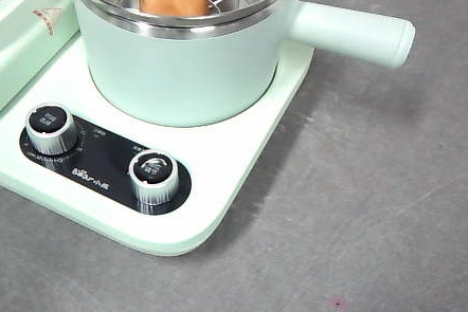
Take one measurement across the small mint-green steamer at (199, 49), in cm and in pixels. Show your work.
True size ≈ 22.0 cm
Edges: (86, 49), (410, 49)
Size in pixels = 410 − 86 = 324 px
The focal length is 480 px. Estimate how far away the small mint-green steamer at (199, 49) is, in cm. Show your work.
Distance from the camera = focal length × true size / size in pixels = 480 × 22.0 / 324 = 32.6 cm
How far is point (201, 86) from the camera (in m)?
0.326
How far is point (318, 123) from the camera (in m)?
0.434
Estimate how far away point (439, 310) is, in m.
0.344
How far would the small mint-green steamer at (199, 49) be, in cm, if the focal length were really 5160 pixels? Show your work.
Distance from the camera = focal length × true size / size in pixels = 5160 × 22.0 / 324 = 350.4 cm
